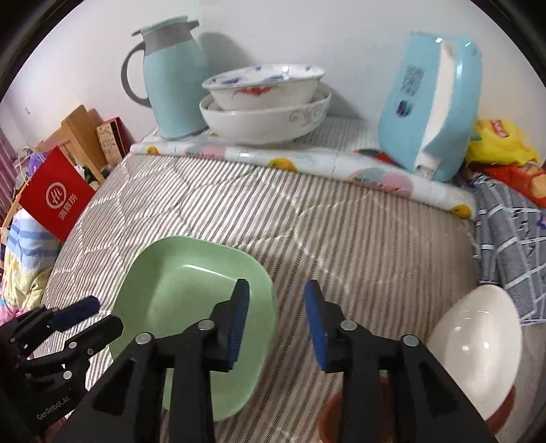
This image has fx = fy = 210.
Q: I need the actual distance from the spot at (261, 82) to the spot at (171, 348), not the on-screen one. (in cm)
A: Approx. 24.5 centimetres.
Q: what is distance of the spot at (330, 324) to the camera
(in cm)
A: Approx. 7.9 centimetres.
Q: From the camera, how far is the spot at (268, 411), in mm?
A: Approx. 126 millimetres.
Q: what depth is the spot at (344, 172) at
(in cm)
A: Approx. 22.9 centimetres.
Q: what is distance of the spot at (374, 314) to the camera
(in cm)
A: Approx. 16.3 centimetres.
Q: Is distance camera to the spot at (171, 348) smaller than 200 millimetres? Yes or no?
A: Yes.
